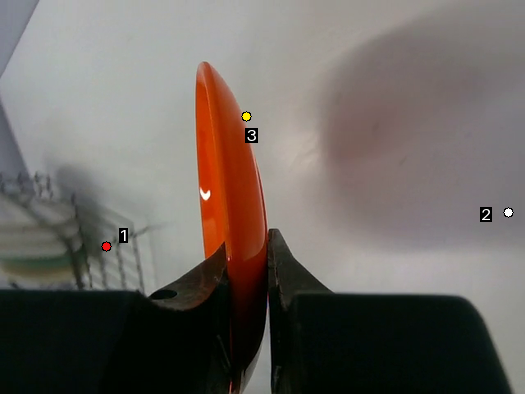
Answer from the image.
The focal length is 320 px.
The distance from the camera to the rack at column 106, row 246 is 0.567 m.
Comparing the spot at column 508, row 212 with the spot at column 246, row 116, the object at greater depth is the spot at column 246, row 116.
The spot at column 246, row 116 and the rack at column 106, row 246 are 0.418 m apart.
